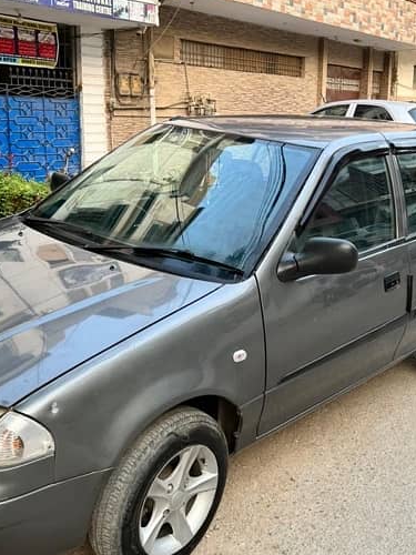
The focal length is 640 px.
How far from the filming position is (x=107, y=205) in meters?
3.31

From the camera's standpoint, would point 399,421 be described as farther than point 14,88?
No

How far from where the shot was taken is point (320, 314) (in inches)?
114

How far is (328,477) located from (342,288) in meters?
0.93

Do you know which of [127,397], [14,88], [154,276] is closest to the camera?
[127,397]

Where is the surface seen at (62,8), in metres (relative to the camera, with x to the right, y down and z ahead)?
(-2.22, -4.11, 9.66)

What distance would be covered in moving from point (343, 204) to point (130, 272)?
114cm

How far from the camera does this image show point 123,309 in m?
2.34

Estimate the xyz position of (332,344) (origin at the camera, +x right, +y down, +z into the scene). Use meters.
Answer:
(0.59, 0.32, 3.02)

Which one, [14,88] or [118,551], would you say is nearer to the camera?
[118,551]

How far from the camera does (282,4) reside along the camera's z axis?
1323cm

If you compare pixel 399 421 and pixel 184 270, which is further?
pixel 399 421

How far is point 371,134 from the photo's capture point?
134 inches

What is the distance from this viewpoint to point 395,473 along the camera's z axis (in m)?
3.19

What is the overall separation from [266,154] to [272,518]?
1680 millimetres

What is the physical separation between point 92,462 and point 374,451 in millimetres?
1825

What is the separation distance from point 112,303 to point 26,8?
8.78 m

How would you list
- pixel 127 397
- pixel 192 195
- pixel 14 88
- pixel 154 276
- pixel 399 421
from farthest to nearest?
pixel 14 88, pixel 399 421, pixel 192 195, pixel 154 276, pixel 127 397

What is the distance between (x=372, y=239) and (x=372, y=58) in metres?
18.8

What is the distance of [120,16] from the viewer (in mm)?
10536

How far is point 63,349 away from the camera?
2.13 meters

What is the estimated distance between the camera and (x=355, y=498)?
2.96 metres

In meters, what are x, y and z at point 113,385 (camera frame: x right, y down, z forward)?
(-0.31, 0.35, 2.12)
